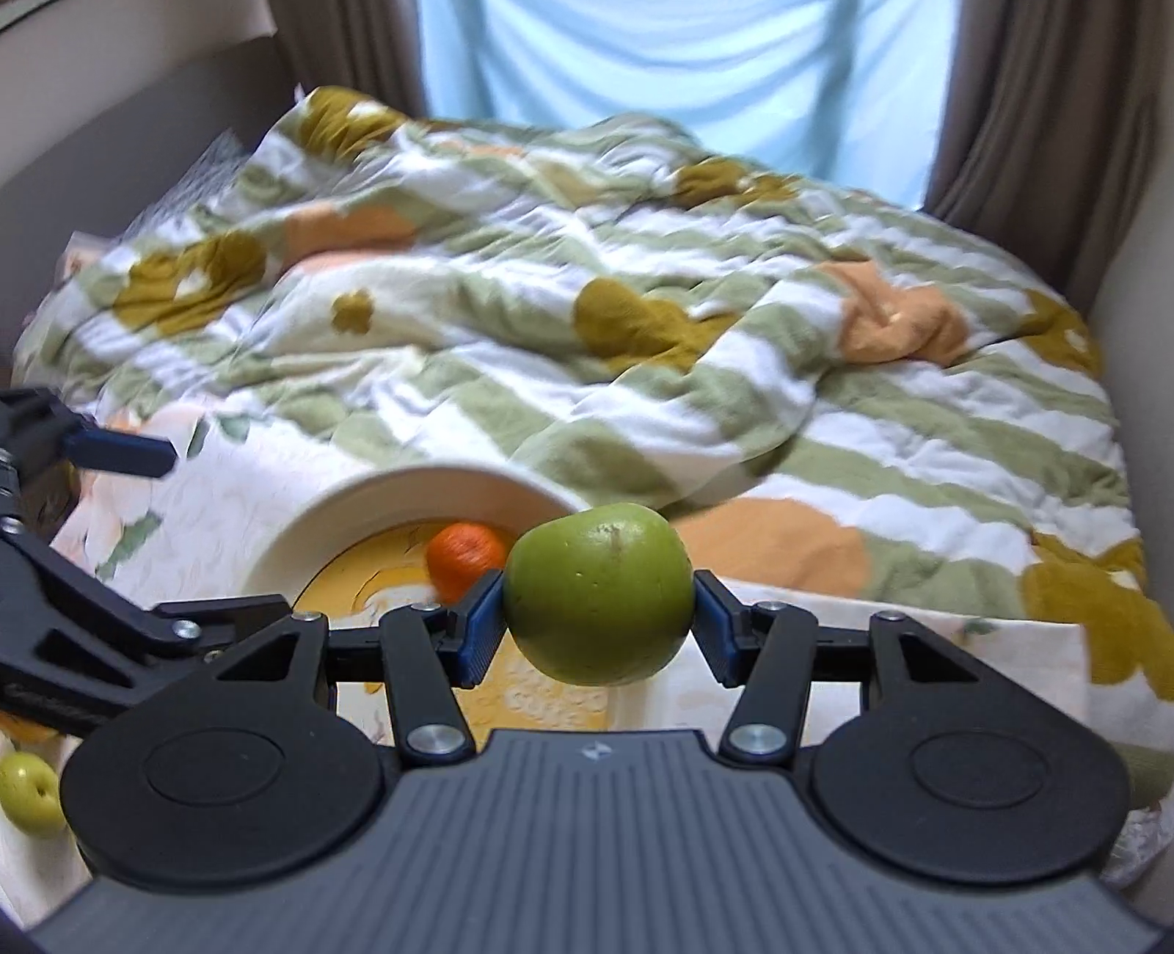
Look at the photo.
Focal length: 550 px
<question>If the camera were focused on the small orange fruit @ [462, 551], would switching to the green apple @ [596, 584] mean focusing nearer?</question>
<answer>yes</answer>
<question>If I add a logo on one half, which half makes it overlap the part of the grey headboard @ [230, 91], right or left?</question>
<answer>left</answer>
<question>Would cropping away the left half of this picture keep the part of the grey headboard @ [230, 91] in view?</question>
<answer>no</answer>
